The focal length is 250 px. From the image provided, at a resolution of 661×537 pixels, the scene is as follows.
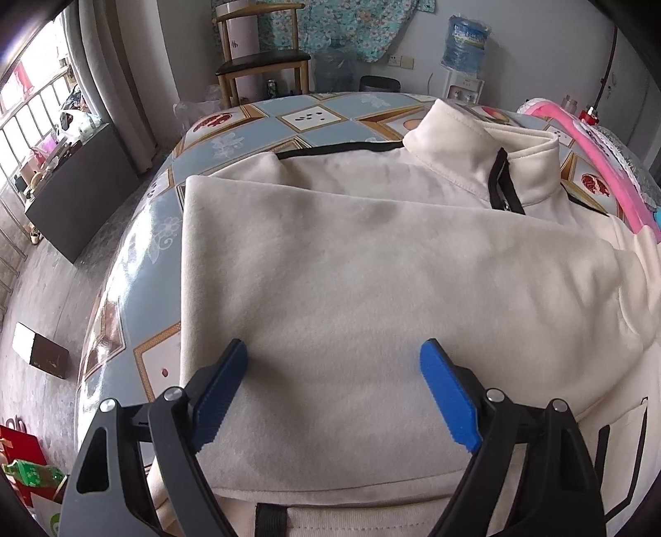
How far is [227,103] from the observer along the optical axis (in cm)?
86.0

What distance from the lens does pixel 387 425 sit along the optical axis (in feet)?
0.318

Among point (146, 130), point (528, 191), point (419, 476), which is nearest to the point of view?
point (419, 476)

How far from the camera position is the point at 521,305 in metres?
0.121

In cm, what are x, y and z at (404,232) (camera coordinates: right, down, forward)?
(4.8, -3.0, 15.7)

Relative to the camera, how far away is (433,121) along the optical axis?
6.87 inches

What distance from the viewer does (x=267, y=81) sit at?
4.027 feet

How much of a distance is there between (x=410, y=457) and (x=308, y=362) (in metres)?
0.064

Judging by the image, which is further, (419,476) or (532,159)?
(532,159)

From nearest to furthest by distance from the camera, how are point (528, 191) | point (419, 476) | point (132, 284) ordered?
point (419, 476) → point (132, 284) → point (528, 191)

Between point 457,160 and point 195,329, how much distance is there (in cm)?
22.1

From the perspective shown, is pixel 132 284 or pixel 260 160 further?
pixel 260 160

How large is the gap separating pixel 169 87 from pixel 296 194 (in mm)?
1446

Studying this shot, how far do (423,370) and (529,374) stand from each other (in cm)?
7.1

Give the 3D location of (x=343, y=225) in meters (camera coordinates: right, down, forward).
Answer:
(0.008, -0.034, 0.160)

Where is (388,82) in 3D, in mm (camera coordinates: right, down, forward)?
(336, -1141, 1133)

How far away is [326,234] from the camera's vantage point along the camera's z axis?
0.509 ft

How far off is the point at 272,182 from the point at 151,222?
0.387ft

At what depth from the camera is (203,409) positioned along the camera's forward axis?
0.066m

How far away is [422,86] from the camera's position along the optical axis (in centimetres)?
127.9

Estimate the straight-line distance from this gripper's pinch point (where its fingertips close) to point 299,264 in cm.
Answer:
4.6

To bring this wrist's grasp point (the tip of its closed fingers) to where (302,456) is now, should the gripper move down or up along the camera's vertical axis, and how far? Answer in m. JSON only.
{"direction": "down", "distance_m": 0.040}

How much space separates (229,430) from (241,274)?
8.1cm

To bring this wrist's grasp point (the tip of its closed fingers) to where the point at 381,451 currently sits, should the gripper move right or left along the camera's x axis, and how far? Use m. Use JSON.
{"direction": "right", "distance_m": 0.022}

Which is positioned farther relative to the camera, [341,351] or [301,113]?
[301,113]

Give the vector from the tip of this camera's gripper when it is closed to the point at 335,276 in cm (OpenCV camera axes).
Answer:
(0.3, -3.6, 0.4)

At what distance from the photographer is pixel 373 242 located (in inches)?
6.00
